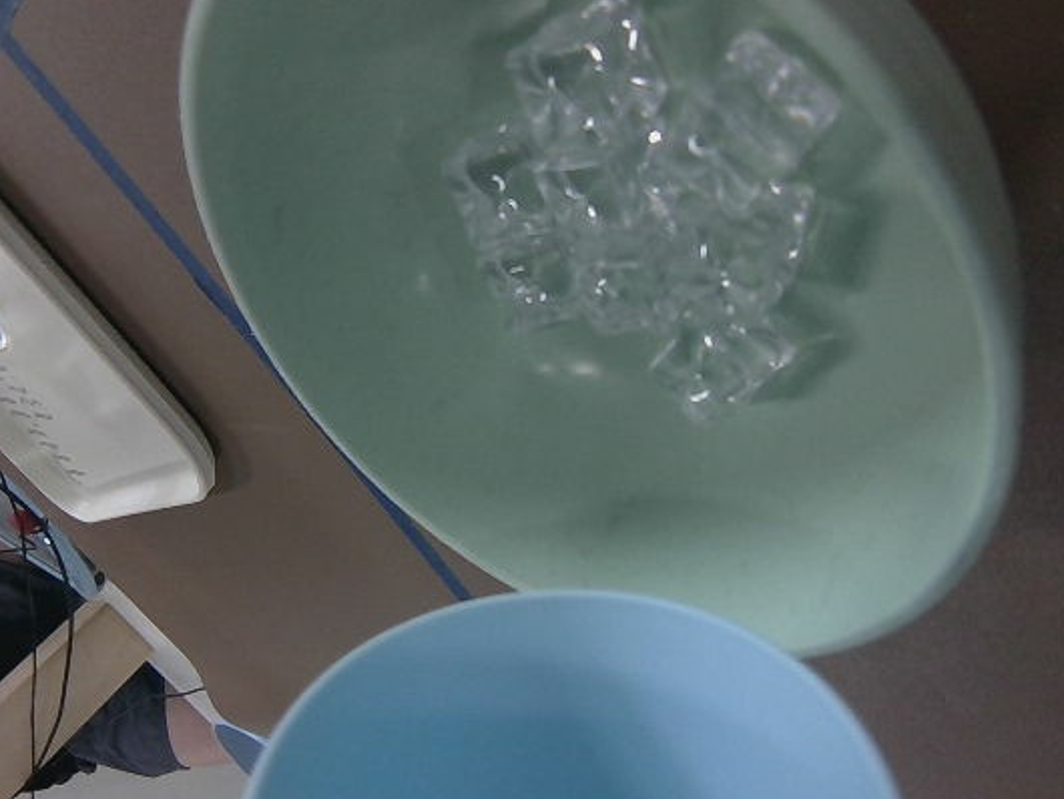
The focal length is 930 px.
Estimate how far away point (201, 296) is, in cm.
30.6
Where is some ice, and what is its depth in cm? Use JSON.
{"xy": [657, 231], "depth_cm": 17.6}
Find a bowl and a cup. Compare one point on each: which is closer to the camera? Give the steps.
Bowl: at (356, 354), depth ≈ 19.1 cm
Cup: at (577, 773), depth ≈ 17.0 cm
Compare the depths: 17.0 < 19.1
Closer: cup
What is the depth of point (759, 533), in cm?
17.6
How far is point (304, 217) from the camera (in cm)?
17.5
